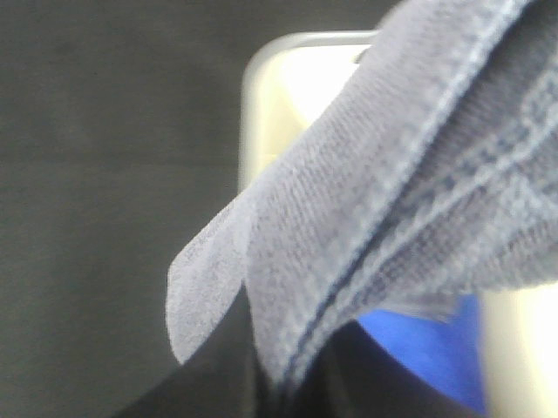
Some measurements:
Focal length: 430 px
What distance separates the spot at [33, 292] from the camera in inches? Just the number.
18.5
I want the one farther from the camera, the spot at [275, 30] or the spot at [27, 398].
spot at [275, 30]
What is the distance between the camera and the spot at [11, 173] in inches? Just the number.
20.2
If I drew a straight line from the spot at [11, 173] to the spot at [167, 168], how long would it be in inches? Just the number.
7.1
